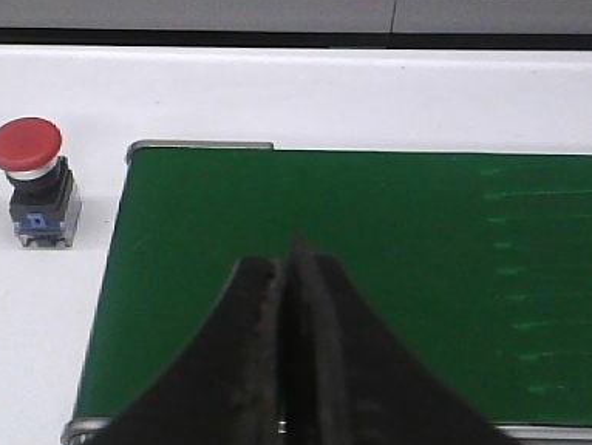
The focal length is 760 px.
(1) If I'm looking through this camera, how far away is the spot at pixel x=99, y=391 in inches? Number only.
Solution: 12.8
(2) How far does the spot at pixel x=176, y=416 lie from the point of view of this shot in inches? Number only.
Solution: 2.8
(3) Measure how far the spot at pixel x=152, y=272 and the spot at pixel x=176, y=416 are from each other. [inches] Number only.
Solution: 11.6
(4) Tell me the distance from the camera to the spot at pixel x=224, y=360. [inches] Number only.
Solution: 3.3
(5) How do the spot at pixel x=520, y=431 and the spot at pixel x=121, y=207 compare, which is closer to the camera?
Solution: spot at pixel x=520, y=431
